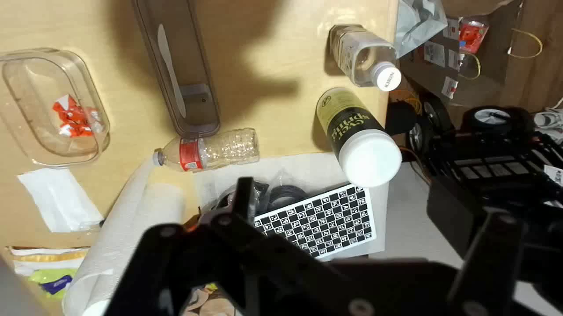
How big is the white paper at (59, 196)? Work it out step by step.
Physical size: about 16.1 cm
Edges: (42, 168), (80, 230)
Apparent size = sqrt((80 - 42)^2 + (230 - 168)^2) = 73 px
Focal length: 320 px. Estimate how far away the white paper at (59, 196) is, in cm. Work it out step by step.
Distance from the camera = focal length * physical size / apparent size = 320 * 16.1 / 73 = 70.6 cm
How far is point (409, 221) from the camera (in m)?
1.087
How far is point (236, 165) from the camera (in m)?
0.664
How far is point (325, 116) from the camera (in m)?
0.566
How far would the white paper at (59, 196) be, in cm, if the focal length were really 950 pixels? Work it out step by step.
Distance from the camera = focal length * physical size / apparent size = 950 * 16.1 / 73 = 209.5 cm
